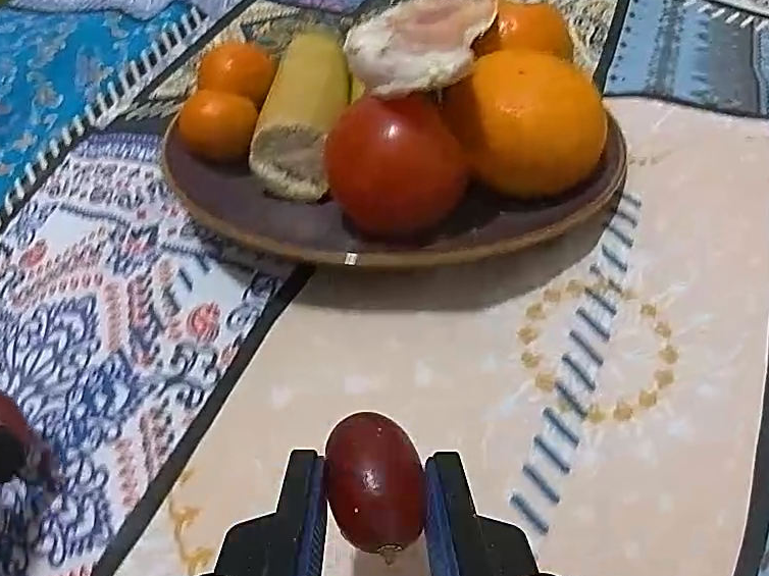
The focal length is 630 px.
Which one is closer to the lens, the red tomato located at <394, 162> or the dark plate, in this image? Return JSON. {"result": "red tomato"}
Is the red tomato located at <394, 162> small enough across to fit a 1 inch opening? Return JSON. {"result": false}
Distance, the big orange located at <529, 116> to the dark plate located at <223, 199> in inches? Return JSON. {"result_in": 4.6}
